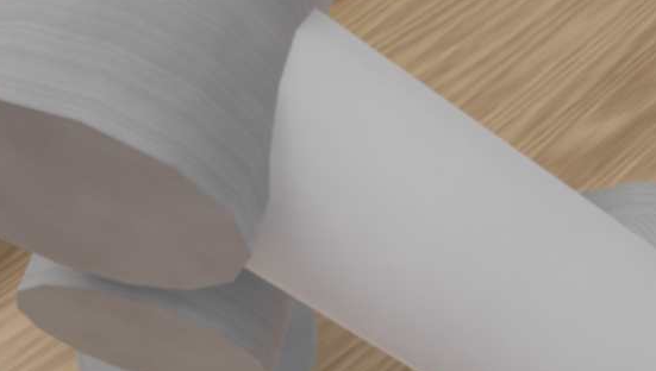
The spot at (x=83, y=307) sits 13.8 in from the camera.
In this image, the depth of the spot at (x=424, y=99) is roughly 11.6 in.
The distance separating the spot at (x=424, y=99) and the spot at (x=388, y=89) is roughly 0.6 in.
The spot at (x=323, y=96) and the spot at (x=110, y=184) are 2.6 in apart.
The range from the camera to the spot at (x=323, y=96) is 10.6 in.
The distance between the lens and the spot at (x=388, y=89) is 11.2 in.
